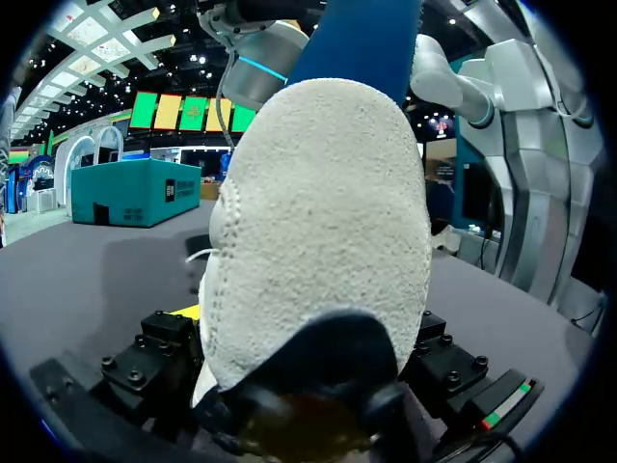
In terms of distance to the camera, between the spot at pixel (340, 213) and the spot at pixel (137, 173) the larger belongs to the spot at pixel (137, 173).
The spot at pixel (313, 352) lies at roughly 4.3 cm from the camera.
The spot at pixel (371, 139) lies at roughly 5.4 cm from the camera.
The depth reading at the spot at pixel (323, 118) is 5.4 cm.
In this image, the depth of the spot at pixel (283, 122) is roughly 5.4 cm.
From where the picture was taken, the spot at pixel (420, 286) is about 5.0 cm away.
